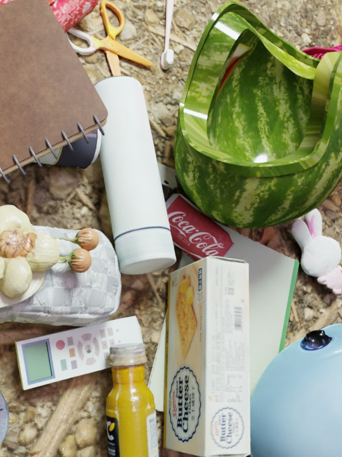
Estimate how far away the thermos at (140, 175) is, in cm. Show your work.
Edges: (111, 76), (149, 272)
True span parallel to the image plane ≈ 23.3 cm
Span in the image = sqrt((149 - 111)^2 + (272 - 76)^2) = 200 px
Focal length ≈ 580 px
Depth = focal length * true span / span in the image = 580 * 23.3 / 200 = 67.6 cm
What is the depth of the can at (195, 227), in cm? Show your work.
Edges: (165, 202), (228, 252)
True span parallel to the image plane ≈ 9.8 cm
Span in the image = sqrt((228 - 165)^2 + (252 - 202)^2) = 80 px
Depth = focal length * true span / span in the image = 580 * 9.8 / 80 = 71.0 cm
